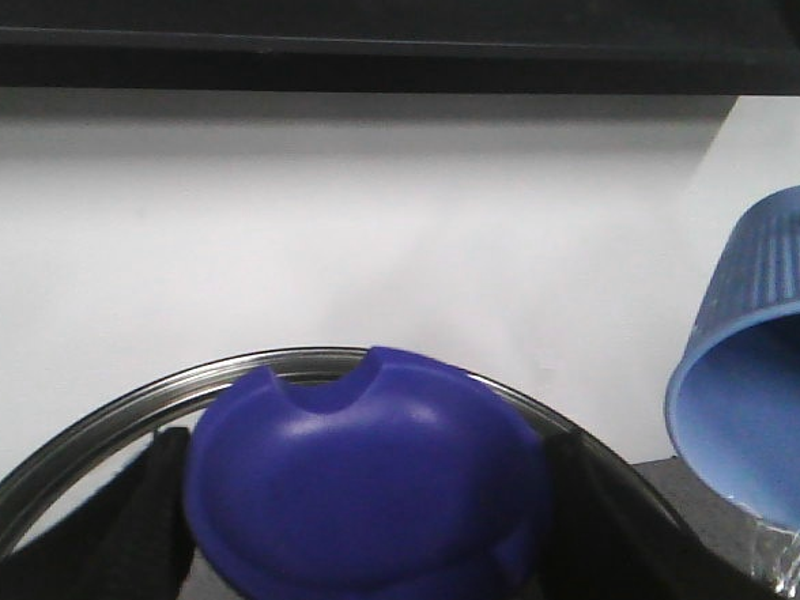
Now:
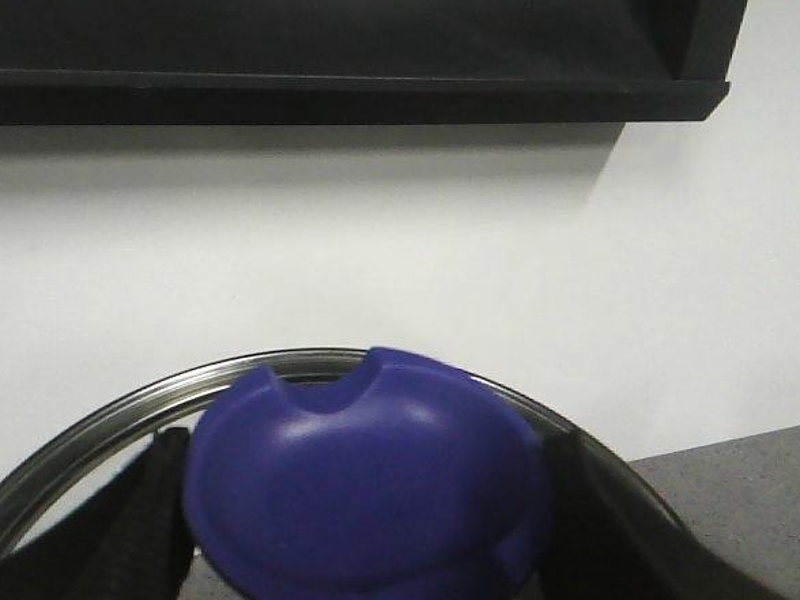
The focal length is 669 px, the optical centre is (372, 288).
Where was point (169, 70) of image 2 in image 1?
[283, 34]
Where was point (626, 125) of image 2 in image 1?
[739, 99]
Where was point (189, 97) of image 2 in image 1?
[303, 62]
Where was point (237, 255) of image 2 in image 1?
[329, 225]
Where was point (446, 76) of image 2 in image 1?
[560, 44]
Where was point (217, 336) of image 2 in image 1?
[305, 306]
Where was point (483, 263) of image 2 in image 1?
[575, 241]
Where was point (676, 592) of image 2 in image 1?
on the gripper
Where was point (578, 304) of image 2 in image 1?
[672, 287]
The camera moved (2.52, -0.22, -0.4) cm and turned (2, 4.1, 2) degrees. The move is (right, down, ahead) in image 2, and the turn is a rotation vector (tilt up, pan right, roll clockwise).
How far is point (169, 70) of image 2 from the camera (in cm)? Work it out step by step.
Same point in image 1: (283, 34)
Lens distortion: small
Without the rotation = (283, 34) rotated by (-2, -4.1, -2) degrees = (227, 61)
Parallax in x = 227 - 169 = 58 px
Pixels from centre = 227 - 372 = -145 px
Depth = (focal length * move right - pixels from centre * move ahead) / parallax = (669 * 2.52 - (-145) * (-0.4)) / 58 = (1685.88 - 58) / 58 = 1627.88 / 58 = 28.1 cm
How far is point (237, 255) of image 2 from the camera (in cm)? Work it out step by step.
Same point in image 1: (329, 225)
Lens distortion: small
Without the rotation = (329, 225) rotated by (-2, -4.1, -2) degrees = (279, 251)
Parallax in x = 279 - 237 = 42 px
Pixels from centre = 279 - 372 = -93 px
Depth = (focal length * move right - pixels from centre * move ahead) / parallax = (669 * 2.52 - (-93) * (-0.4)) / 42 = (1685.88 - 37.2) / 42 = 1648.68 / 42 = 39.3 cm
